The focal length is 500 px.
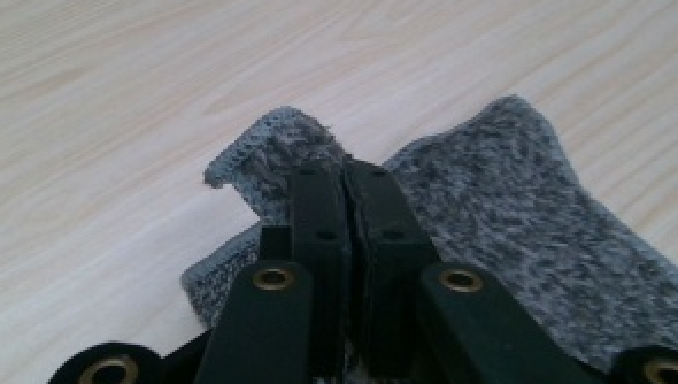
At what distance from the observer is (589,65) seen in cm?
23.2

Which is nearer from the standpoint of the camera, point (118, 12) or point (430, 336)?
point (430, 336)

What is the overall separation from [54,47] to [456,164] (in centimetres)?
19.6

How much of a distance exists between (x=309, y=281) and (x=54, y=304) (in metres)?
0.145

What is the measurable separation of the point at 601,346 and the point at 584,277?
2.3 cm

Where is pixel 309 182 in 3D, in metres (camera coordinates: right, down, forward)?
(-0.007, -0.002, 0.112)

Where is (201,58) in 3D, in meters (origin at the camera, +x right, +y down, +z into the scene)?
(-0.065, -0.063, 0.228)

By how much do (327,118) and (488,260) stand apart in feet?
0.286

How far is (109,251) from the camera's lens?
186 millimetres

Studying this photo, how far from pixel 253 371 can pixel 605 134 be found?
8.00 inches

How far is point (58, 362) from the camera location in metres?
0.168

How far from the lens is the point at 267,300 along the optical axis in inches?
2.76

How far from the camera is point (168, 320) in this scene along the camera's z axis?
6.90 inches

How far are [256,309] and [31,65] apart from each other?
22.1cm

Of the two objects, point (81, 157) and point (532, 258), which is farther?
point (81, 157)

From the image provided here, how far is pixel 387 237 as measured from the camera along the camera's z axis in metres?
0.087

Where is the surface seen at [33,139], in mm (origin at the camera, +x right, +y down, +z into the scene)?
(-134, -23, 207)

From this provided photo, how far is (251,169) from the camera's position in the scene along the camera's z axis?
0.161 meters

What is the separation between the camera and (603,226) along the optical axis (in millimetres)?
185

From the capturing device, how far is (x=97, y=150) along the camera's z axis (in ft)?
0.673

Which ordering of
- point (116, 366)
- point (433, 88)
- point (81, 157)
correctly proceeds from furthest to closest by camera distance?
point (433, 88)
point (81, 157)
point (116, 366)

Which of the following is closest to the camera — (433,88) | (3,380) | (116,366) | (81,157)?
(116,366)

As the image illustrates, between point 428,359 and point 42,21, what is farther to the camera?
point 42,21
